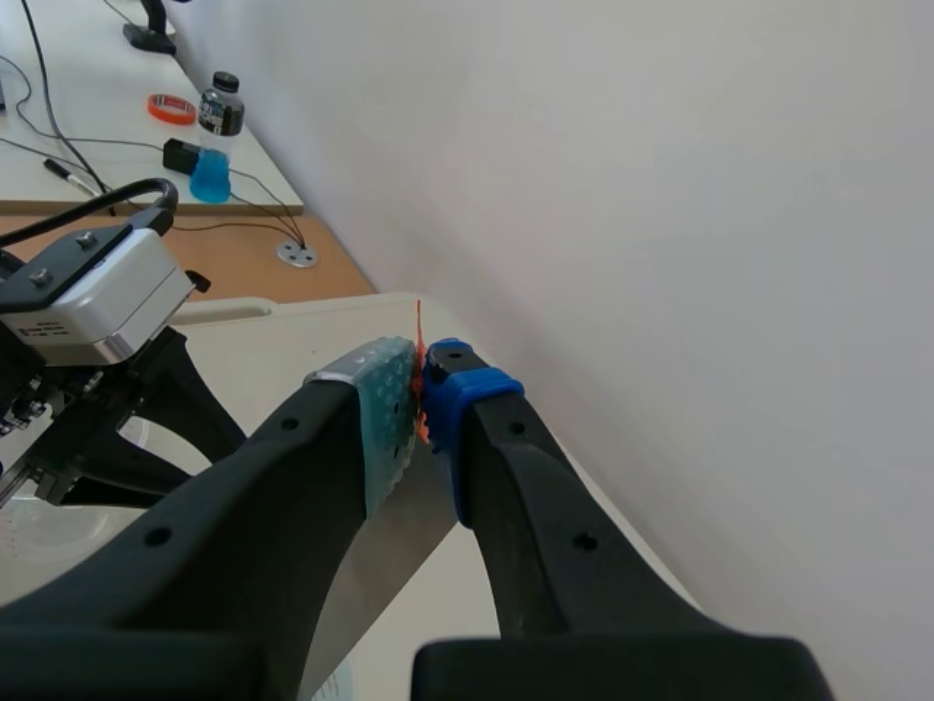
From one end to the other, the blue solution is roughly 9.4 centimetres.
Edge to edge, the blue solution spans 6.2 centimetres.
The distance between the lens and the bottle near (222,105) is 91.4 centimetres.
